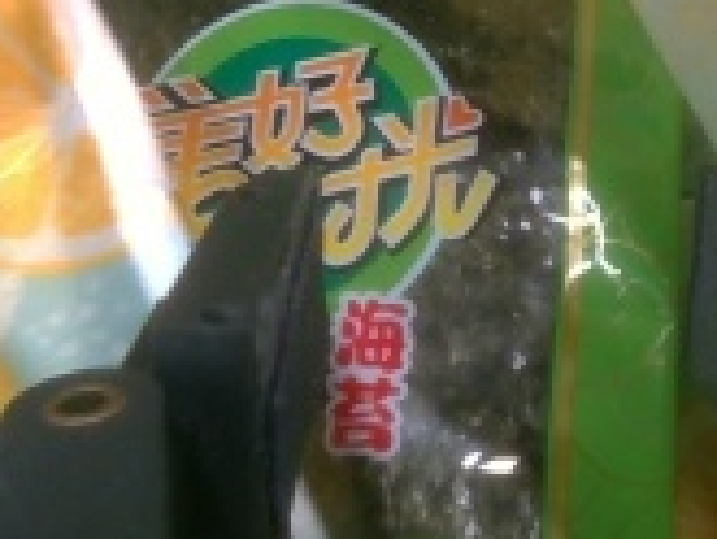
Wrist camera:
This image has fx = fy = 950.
### Is pixel (2, 141) nearer to the camera than pixel (162, 241), or the other way round?
pixel (162, 241)

### From where this photo was taken, how far away is the packet at pixel (414, 63)? (Unit: inches) No need to be exact. Don't use digits.
five inches

### Pixel (76, 115) is how far from the camera? (Unit: inches) No need to be exact. Don't use digits.
five inches

### Tell me how far into the scene pixel (23, 136) sits, measured from the camera. (Unit: inches) No need to be exact. Don't use digits.
five inches

### If you measured straight from pixel (76, 115) to the packet at pixel (414, 63) with a ruler, what would you get? (Unit: inches) No need to be exact. Don't use digits.
two inches

